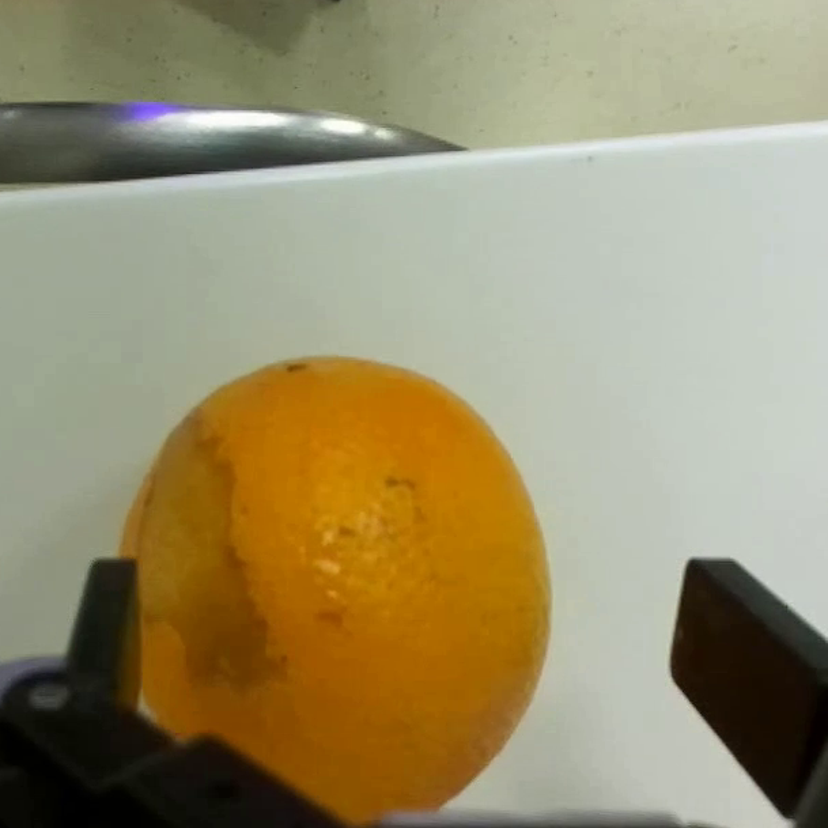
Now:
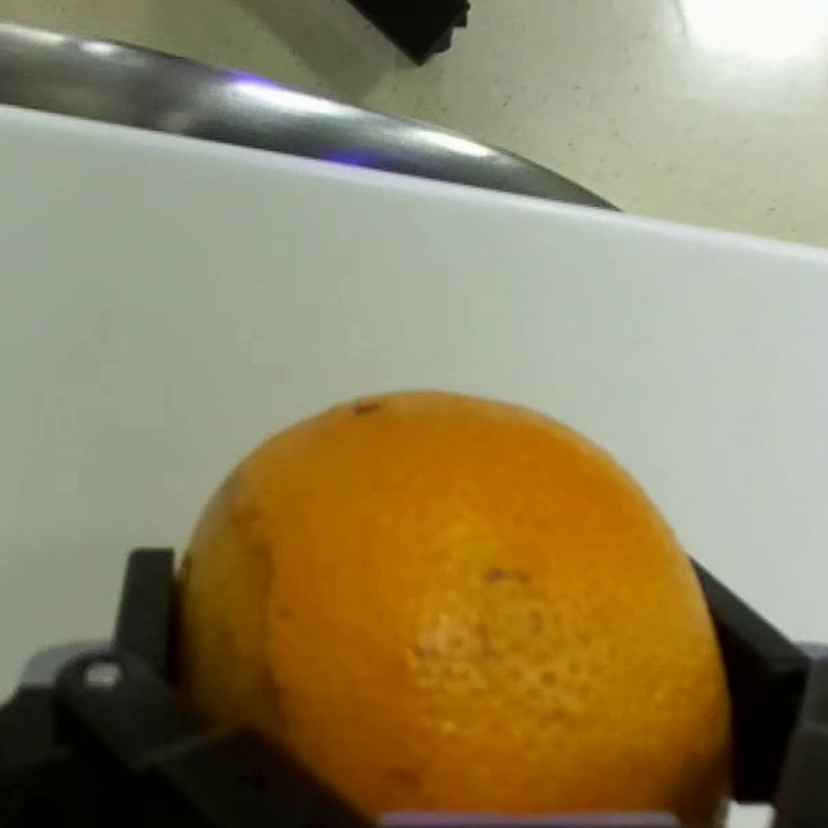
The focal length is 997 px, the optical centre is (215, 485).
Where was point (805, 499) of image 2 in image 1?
[604, 379]
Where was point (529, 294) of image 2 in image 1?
[289, 255]
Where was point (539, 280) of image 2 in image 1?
[294, 241]
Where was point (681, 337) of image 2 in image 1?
[443, 259]
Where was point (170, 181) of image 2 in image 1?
out of view
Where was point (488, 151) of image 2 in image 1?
[284, 113]
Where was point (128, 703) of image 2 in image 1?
on the gripper
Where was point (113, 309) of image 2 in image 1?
out of view
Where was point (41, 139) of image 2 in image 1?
out of view
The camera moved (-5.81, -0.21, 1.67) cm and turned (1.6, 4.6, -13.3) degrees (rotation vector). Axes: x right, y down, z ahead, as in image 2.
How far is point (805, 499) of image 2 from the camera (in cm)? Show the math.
Same point in image 1: (604, 379)
Lens distortion: small
With the camera's turn undone = (604, 379) rotated by (-1.6, -4.6, 13.3) degrees = (525, 490)
Parallax in x = 525 - 805 = -280 px
Pixels from centre = 525 - 215 = 310 px
Depth = (focal length × move right - pixels from centre × move ahead) / parallax = (997 × (-5.81) - 310 × 1.67) / (-280) = (-5792.57 - 517.7) / (-280) = -6310.27 / (-280) = 22.5 cm
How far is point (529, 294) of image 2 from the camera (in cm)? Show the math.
Same point in image 1: (289, 255)
Lens distortion: small
With the camera's turn undone = (289, 255) rotated by (-1.6, -4.6, 13.3) degrees = (256, 299)
Parallax in x = 256 - 529 = -273 px
Pixels from centre = 256 - 215 = 41 px
Depth = (focal length × move right - pixels from centre × move ahead) / parallax = (997 × (-5.81) - 41 × 1.67) / (-273) = (-5792.57 - 68.47) / (-273) = -5861.04 / (-273) = 21.5 cm
